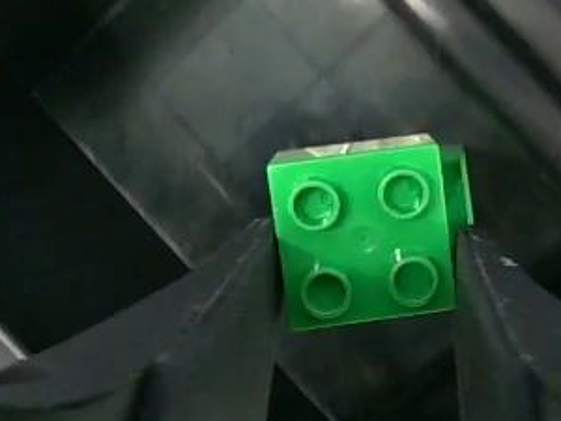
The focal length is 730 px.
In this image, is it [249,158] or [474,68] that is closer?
[474,68]

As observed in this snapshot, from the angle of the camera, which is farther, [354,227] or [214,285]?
[354,227]

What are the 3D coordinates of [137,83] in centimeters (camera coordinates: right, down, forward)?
(-4.1, -3.7, 21.8)

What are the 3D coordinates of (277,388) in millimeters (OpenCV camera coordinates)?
(0, 51, 216)

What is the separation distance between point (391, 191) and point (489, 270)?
30 mm

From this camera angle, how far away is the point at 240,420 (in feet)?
0.39

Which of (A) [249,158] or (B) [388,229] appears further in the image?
(A) [249,158]

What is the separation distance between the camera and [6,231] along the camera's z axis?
0.584ft

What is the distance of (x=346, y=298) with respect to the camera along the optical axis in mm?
138

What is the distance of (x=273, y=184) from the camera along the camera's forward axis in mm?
138

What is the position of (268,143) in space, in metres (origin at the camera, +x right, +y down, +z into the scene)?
(-0.003, -0.019, 0.212)

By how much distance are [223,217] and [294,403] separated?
0.06 metres

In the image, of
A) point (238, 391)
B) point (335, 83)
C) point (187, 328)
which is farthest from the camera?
point (335, 83)

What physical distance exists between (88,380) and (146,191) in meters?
0.15

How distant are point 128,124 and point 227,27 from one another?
4.1 cm

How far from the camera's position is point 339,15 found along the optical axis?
201mm

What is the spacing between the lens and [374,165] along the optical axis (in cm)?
13.5

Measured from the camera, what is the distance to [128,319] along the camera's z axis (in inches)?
3.90

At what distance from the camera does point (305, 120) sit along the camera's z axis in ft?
0.68

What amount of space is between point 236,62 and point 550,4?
0.11 metres

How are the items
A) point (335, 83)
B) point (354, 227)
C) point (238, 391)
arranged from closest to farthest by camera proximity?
1. point (238, 391)
2. point (354, 227)
3. point (335, 83)

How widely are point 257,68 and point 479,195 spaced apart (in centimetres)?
7.3

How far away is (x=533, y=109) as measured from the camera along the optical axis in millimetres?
121
